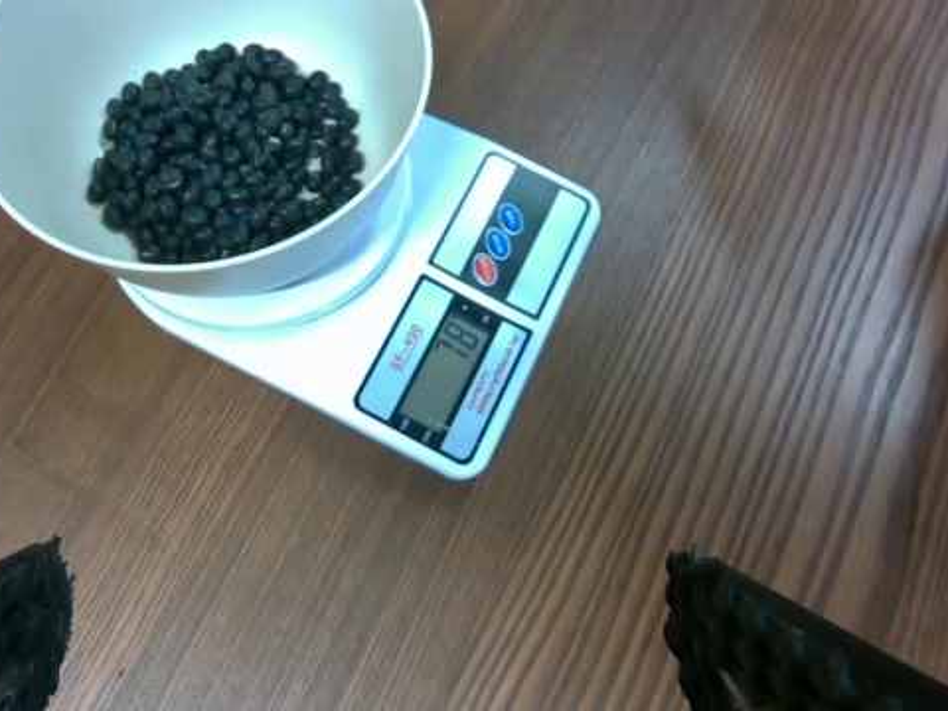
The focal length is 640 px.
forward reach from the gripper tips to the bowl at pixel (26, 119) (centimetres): 19.1
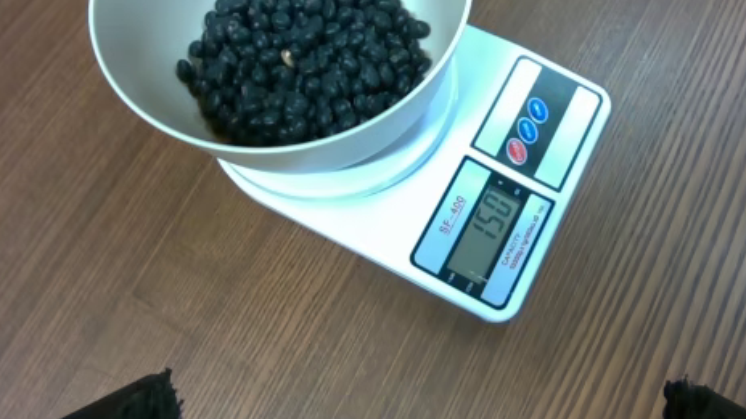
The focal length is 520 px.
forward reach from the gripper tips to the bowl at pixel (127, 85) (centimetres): 15.2
